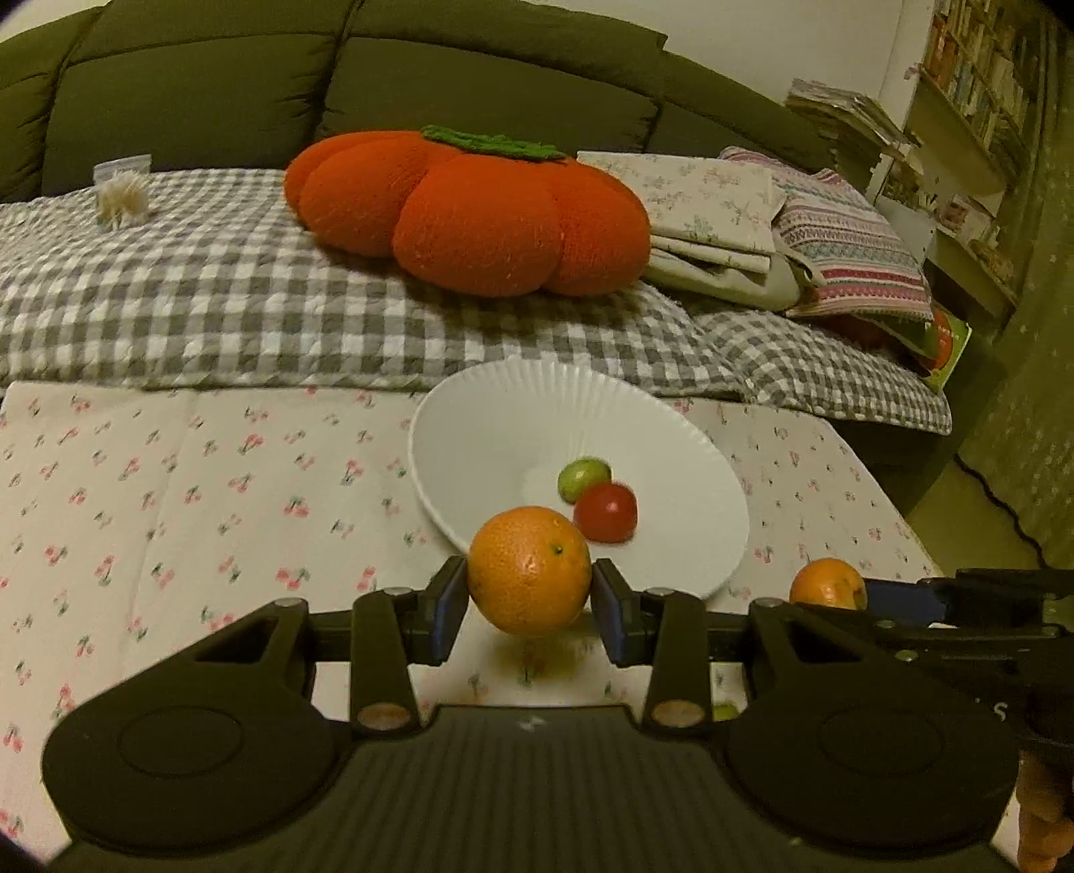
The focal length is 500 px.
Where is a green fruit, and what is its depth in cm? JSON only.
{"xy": [579, 474], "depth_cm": 30.5}
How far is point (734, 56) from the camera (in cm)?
90.4
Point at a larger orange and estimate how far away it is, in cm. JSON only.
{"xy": [527, 565], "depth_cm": 13.9}
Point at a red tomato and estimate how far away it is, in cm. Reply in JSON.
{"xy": [605, 510], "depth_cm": 28.2}
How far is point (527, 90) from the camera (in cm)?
69.5
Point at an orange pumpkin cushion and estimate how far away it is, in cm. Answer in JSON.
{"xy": [478, 222], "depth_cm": 33.2}
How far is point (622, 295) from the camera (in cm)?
49.5
